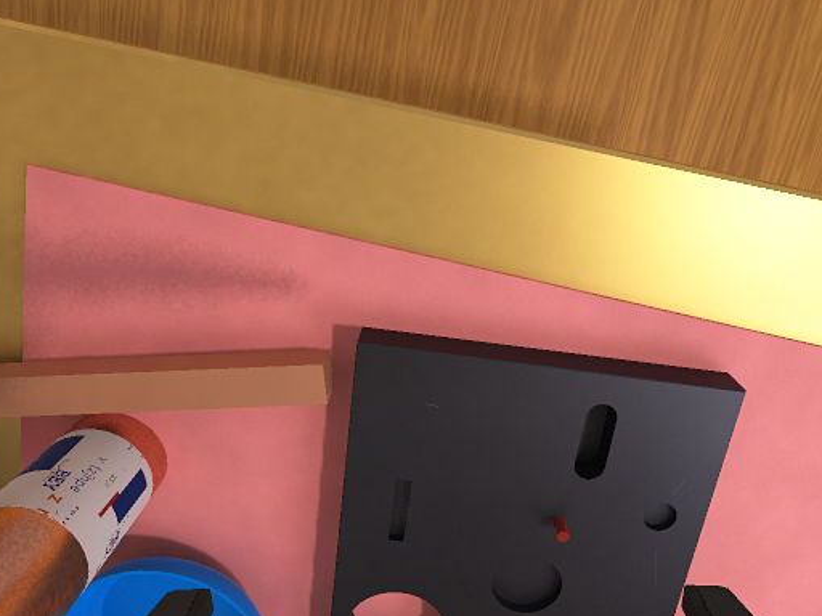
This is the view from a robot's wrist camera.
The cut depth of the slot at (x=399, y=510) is 0.4 centimetres.
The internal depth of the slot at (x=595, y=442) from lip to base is 1.3 centimetres.
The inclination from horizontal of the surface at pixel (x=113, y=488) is 90 deg.
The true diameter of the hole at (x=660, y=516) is 1.4 centimetres.
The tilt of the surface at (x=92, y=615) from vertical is 50 deg.
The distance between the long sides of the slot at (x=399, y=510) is 0.6 centimetres.
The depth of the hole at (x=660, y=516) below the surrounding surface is 0.4 centimetres.
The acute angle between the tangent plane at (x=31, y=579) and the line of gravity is 22 deg.
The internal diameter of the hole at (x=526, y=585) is 3.0 centimetres.
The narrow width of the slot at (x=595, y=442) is 1.2 centimetres.
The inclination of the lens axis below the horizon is 71 deg.
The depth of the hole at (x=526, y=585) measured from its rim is 0.5 centimetres.
